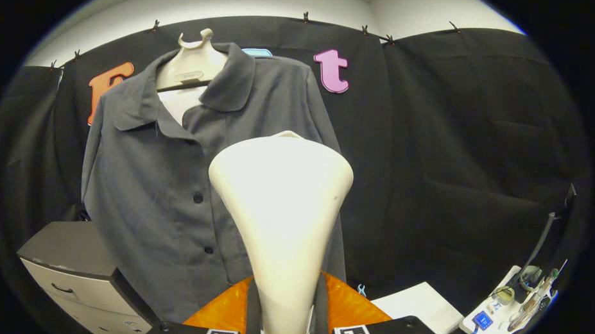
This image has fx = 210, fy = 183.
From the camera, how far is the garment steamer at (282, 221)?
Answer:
12.4 centimetres
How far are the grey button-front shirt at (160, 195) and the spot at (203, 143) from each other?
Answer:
12.0 centimetres
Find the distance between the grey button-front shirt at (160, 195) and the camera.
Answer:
27.1 centimetres
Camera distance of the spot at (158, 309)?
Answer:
23.9 centimetres
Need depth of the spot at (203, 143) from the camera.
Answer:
29.0 centimetres
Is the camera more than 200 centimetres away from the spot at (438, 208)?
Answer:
no
